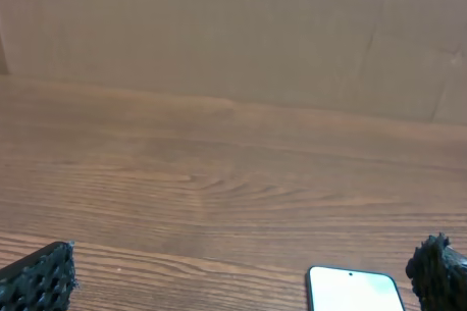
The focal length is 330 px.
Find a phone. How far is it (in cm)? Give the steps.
Position in the image: (354, 299)
Endpoints: (309, 296), (399, 296)
Size in pixels = 399 - 309 = 90 px
Physical size ~ 7.5 cm
Distance = focal length * physical size / size in pixels = 330 * 7.5 / 90 = 27.5 cm
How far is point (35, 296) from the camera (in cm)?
7.3
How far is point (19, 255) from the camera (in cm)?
28.7
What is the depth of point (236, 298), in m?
0.27
